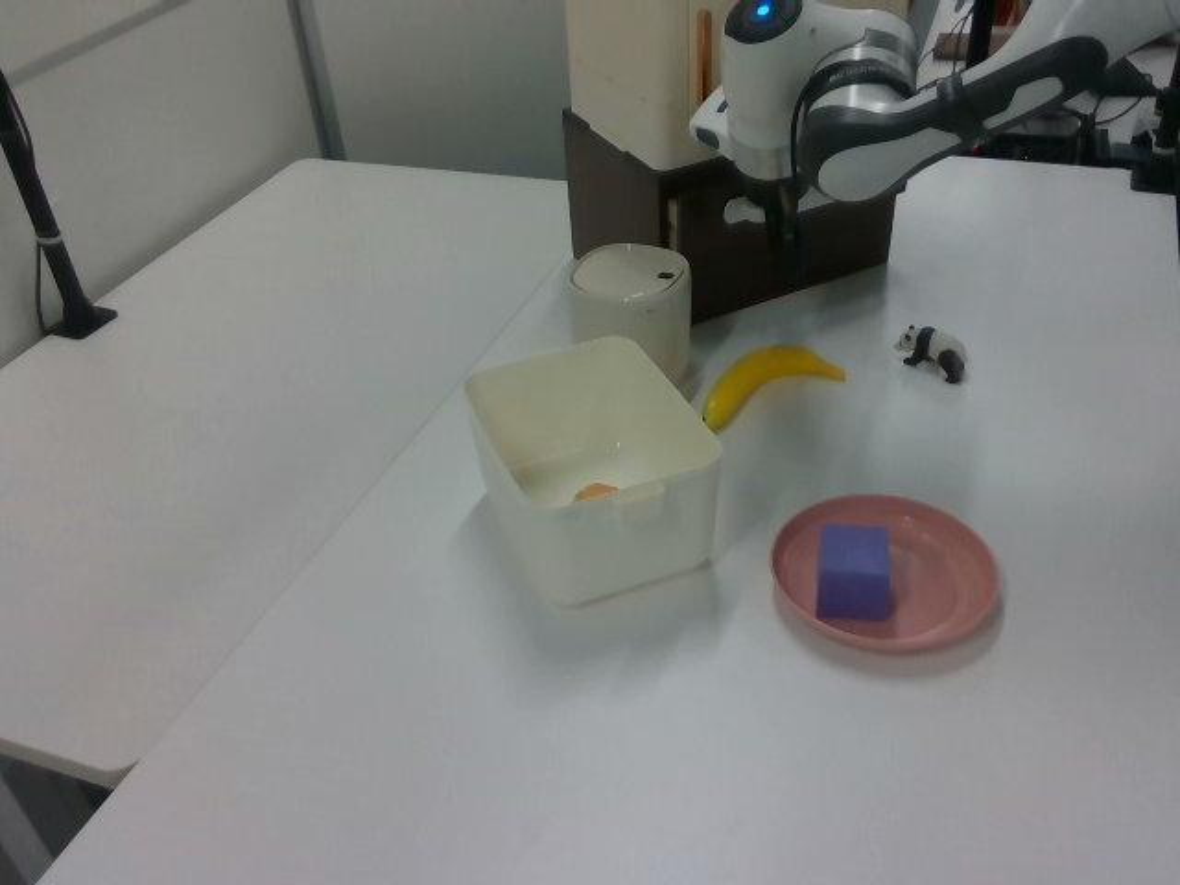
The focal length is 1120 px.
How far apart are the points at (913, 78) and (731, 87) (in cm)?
16.2
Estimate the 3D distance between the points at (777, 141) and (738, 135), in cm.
3.9
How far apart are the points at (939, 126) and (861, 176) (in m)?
0.075
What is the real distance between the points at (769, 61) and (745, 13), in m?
0.049
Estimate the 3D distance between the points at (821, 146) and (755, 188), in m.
0.191
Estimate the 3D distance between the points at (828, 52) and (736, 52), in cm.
8.3
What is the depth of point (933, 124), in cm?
93.3
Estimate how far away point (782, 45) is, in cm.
98.3
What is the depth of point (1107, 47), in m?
0.879
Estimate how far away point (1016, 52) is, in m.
0.891
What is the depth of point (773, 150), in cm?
109.0
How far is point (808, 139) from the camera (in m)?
0.983
